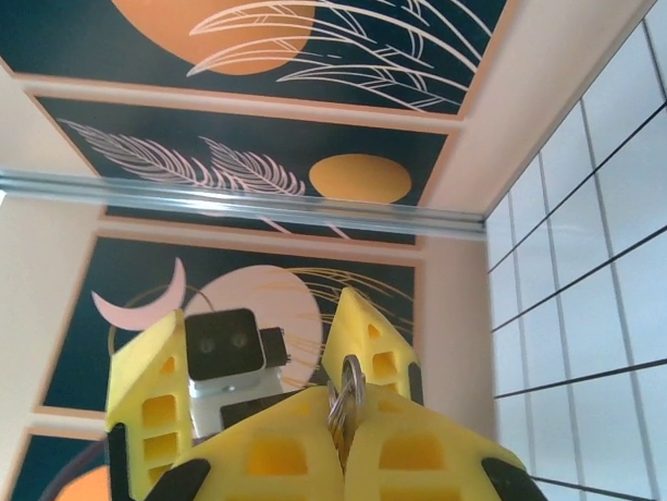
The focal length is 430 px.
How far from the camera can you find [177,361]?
0.140m

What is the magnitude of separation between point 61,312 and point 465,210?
0.756m

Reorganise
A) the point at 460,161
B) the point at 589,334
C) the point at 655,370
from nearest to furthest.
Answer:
the point at 655,370 → the point at 589,334 → the point at 460,161

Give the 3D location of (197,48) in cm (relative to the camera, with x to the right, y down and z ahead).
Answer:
(-16.4, -24.4, 51.7)

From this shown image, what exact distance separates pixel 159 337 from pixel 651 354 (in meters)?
0.376

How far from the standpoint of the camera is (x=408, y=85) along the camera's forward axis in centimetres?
54.5

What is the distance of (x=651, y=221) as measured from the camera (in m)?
0.356

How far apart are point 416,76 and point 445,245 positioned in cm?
37.8

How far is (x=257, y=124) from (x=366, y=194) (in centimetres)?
24.6

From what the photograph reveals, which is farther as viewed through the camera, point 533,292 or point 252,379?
point 533,292

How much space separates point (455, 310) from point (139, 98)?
24.24 inches

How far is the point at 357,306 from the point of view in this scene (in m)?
0.167

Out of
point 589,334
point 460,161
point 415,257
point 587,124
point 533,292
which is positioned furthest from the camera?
point 415,257

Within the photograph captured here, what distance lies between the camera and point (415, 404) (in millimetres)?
81

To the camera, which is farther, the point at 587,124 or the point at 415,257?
the point at 415,257

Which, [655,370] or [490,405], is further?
[490,405]

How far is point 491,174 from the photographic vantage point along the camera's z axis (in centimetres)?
70.1

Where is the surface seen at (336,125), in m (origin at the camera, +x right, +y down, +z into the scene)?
(0.005, -0.182, 0.629)

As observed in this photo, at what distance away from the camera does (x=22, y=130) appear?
2.291ft

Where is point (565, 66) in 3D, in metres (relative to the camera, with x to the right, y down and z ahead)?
(0.267, -0.211, 0.491)

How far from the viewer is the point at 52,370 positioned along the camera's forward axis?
71.5 cm

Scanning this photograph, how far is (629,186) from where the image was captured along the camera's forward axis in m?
0.387

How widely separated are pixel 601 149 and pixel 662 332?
197 mm
